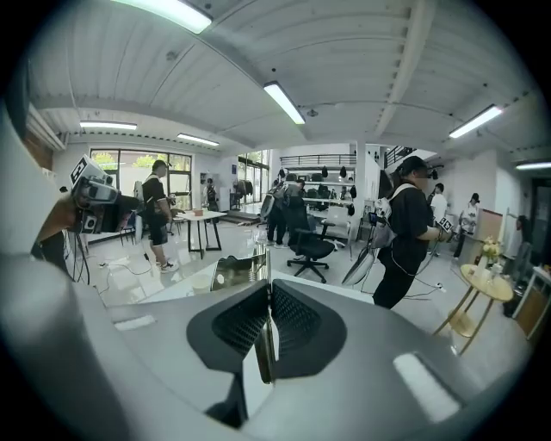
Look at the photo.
Q1. What's nearer the camera in this picture, point (x=338, y=141) or point (x=334, y=260)?
A1. point (x=334, y=260)

Q2. How far is point (x=299, y=151) from me, looking through this camera?
A2. ~7.75 m

Q3. Please give distance of point (x=334, y=260) from point (x=181, y=126).
A3. ~4.71 m

Q4. Is point (x=181, y=126) out past 6 m from the camera? Yes or no?
A4. no

Q5. Is point (x=257, y=119) farther from the camera than point (x=194, y=130)? Yes or no?
A5. no

Q6. distance from point (x=257, y=119) to point (x=299, y=151)?
A6. ~5.93 m

Q7. Report the depth value at point (x=325, y=118).
A7. ~2.36 m

